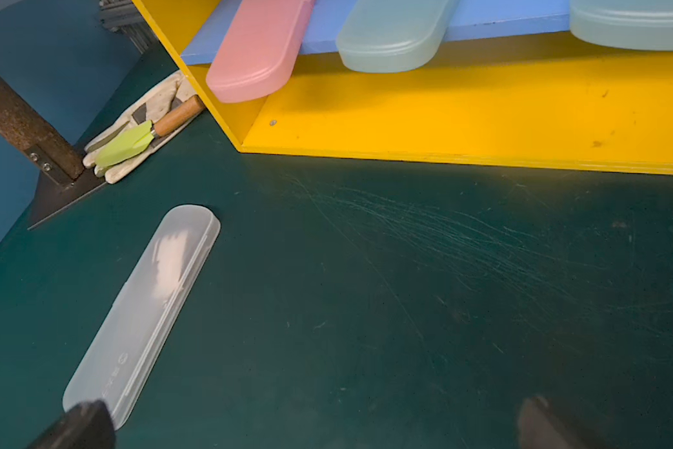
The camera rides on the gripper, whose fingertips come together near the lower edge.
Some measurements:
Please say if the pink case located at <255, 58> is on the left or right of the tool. Left
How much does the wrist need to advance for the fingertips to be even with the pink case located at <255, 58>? Roughly 30.8 centimetres
